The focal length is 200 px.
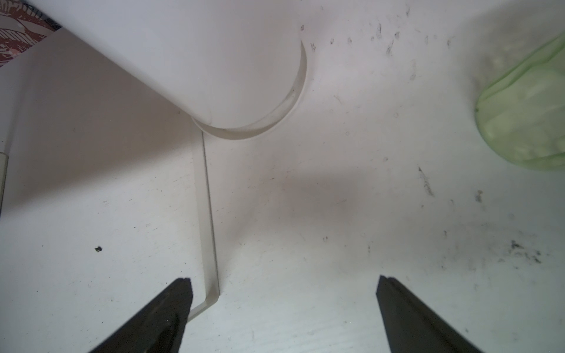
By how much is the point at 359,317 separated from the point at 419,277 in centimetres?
4.9

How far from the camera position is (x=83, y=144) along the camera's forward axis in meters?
0.23

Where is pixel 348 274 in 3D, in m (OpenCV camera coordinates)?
(0.049, 0.069, 0.148)

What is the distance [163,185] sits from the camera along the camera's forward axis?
0.650 ft

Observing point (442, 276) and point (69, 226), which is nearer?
point (442, 276)

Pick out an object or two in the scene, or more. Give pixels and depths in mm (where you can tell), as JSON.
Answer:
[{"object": "white cup", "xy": [214, 61], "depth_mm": 93}, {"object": "green glass jar", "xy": [526, 116]}]

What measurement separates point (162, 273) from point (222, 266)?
0.196 ft

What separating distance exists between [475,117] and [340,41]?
125 millimetres

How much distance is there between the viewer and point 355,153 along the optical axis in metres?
0.16

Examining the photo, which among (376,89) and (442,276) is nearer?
(442,276)

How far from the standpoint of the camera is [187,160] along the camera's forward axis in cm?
19.8

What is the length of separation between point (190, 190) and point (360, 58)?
194 millimetres

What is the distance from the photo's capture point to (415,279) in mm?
138

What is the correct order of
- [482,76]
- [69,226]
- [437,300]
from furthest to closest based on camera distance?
[69,226], [482,76], [437,300]

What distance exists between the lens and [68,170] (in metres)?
0.23

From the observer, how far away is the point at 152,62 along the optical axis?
84 millimetres

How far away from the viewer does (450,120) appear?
152mm

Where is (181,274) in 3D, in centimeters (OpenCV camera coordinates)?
(-9.1, 8.3, 17.6)
